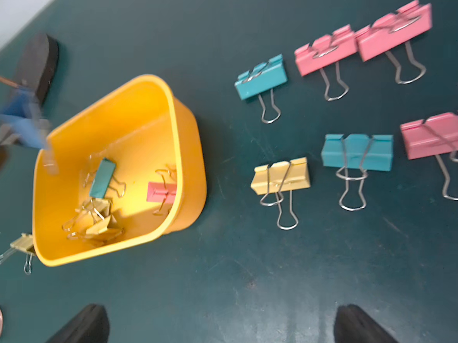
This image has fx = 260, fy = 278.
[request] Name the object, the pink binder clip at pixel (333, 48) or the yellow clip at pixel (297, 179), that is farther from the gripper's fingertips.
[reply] the pink binder clip
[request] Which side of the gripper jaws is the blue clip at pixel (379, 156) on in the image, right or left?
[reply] right
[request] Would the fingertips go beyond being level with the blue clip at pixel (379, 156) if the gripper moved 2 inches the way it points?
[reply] no
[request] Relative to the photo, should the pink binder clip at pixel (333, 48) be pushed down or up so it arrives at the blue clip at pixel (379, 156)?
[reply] down
